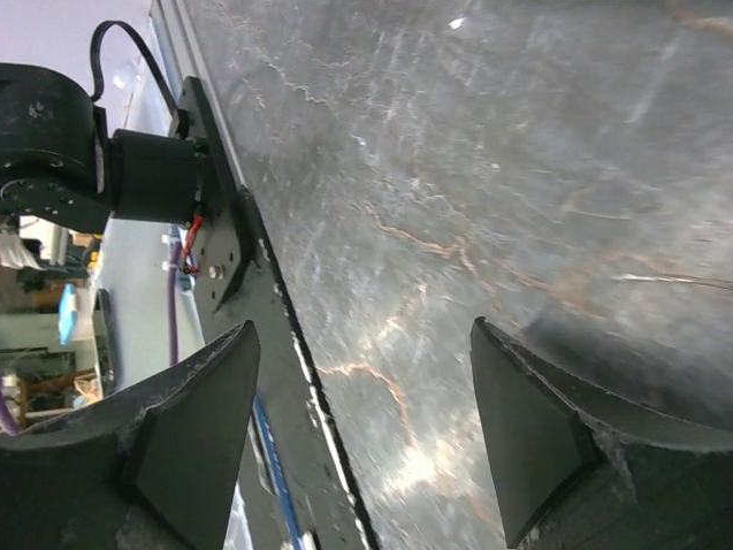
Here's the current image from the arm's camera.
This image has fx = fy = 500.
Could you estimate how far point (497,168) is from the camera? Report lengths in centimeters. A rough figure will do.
16

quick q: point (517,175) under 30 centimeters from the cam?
Yep.

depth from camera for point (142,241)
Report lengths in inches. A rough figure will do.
22

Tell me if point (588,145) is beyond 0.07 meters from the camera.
Yep.

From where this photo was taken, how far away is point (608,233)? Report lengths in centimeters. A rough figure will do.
13

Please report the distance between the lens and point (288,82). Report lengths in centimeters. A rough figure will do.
29

